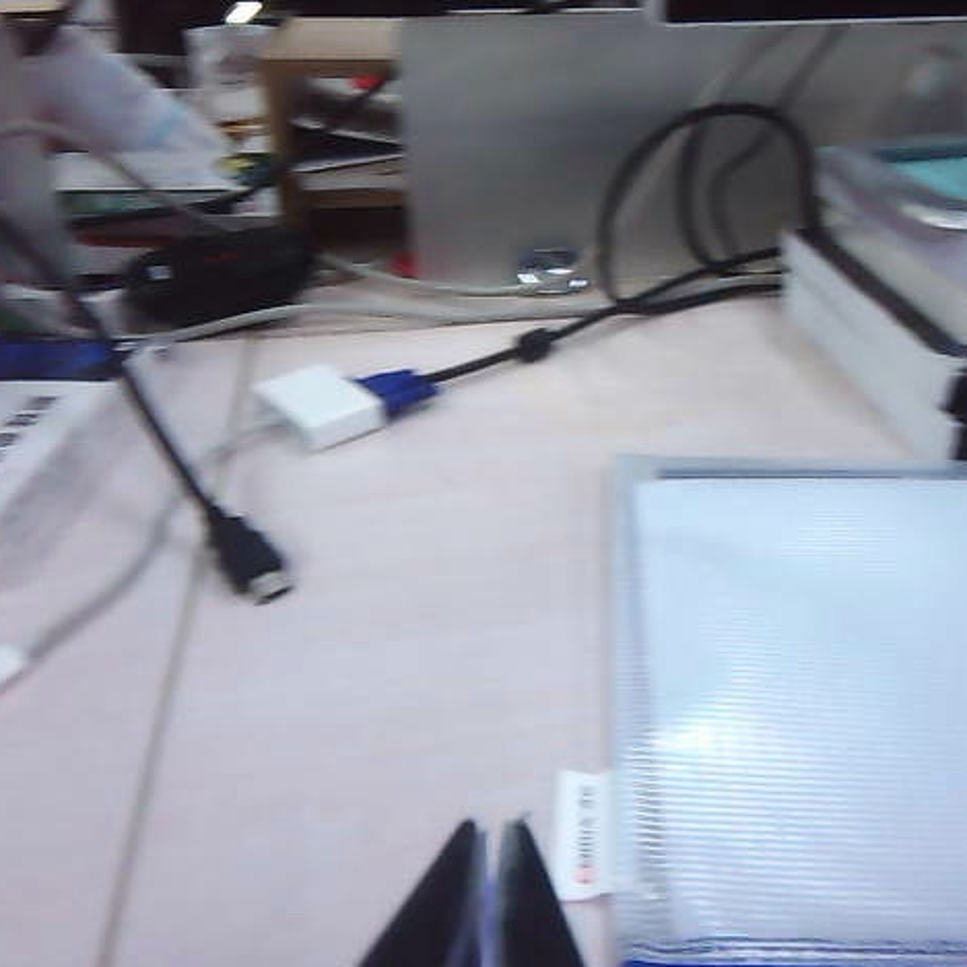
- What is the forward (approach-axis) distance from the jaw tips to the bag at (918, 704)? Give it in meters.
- 0.168 meters
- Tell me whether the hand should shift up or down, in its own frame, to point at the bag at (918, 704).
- Down
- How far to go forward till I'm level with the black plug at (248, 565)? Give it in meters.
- 0.225 meters
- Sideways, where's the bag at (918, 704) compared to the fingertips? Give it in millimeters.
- Right: 116 millimeters
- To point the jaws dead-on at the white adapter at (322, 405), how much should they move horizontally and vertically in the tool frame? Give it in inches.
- Left: 4.8 inches and down: 4.3 inches
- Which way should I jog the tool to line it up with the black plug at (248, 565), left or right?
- Left
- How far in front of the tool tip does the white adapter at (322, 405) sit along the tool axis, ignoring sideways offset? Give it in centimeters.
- 34.8 centimeters
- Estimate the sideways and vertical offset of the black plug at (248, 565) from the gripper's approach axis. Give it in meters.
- Left: 0.119 meters and down: 0.119 meters
